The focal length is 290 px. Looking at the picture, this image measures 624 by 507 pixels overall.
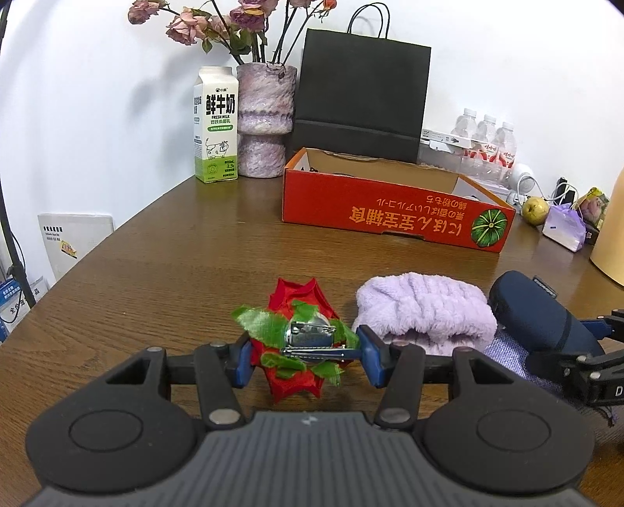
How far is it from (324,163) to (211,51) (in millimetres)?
403

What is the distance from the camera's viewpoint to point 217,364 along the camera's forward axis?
0.286ft

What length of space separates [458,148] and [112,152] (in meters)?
0.879

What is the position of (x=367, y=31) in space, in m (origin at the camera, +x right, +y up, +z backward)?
(0.132, 0.523, -0.503)

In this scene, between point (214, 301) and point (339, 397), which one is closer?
point (339, 397)

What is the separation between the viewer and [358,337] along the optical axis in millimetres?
133

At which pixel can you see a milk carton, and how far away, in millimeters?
(217, 125), 479 millimeters

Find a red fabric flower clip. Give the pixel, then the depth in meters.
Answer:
(300, 339), 0.124 meters

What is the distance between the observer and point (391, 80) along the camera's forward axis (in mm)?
467

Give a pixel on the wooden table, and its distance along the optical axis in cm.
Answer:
[176,257], 27.8 cm

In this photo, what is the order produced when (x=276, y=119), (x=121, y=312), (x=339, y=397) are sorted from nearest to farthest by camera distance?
1. (x=339, y=397)
2. (x=121, y=312)
3. (x=276, y=119)

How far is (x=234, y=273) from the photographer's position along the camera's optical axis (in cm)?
26.4

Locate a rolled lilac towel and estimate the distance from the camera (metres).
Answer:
[425, 312], 0.162 metres

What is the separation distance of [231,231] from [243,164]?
0.279m

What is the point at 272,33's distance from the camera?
0.512m

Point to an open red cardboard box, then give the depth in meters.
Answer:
(390,203), 0.345 meters

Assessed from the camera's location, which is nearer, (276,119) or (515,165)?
(276,119)

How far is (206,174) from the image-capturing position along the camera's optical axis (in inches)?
20.24

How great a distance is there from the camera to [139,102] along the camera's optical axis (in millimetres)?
582

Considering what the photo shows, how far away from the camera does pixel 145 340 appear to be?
0.177 m

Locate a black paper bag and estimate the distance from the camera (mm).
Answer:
(363, 94), 488 mm

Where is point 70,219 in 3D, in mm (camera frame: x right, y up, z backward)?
(-814, 136, -732)

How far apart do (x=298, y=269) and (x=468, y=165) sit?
55.4 cm
